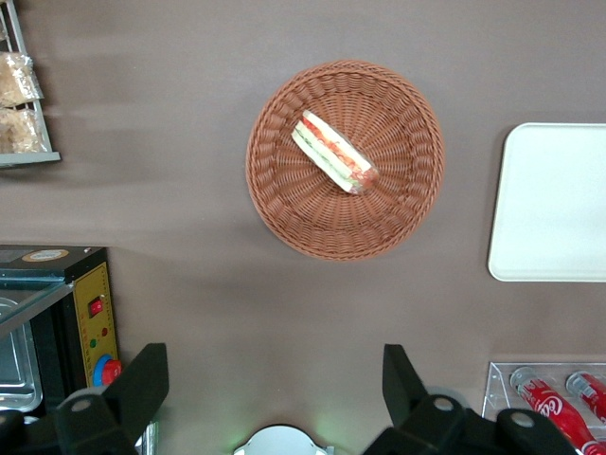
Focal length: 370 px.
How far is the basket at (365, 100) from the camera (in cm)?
54.3
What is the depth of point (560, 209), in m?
0.614
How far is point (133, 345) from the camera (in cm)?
68.4
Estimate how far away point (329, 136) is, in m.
0.508
